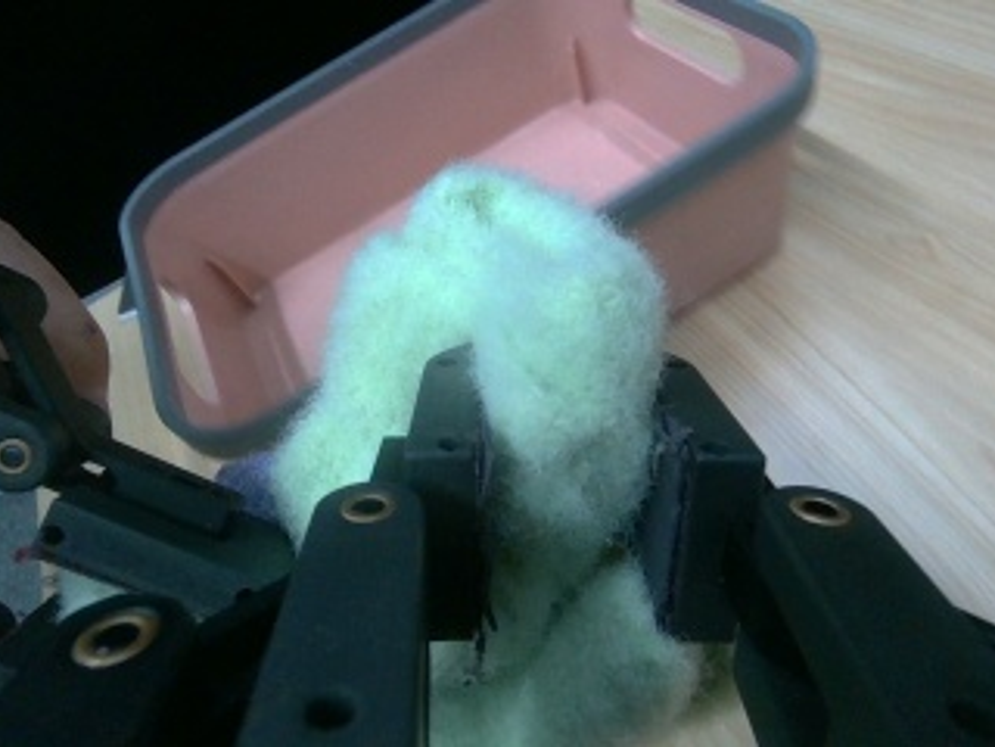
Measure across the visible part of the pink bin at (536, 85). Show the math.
Actual size ≈ 27.2 cm
Edges: (130, 296), (813, 72)
Size in the image = √((813 - 130)² + (296 - 72)²) = 719 px
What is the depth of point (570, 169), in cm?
36.6
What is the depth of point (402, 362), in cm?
9.3
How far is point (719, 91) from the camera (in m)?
0.299
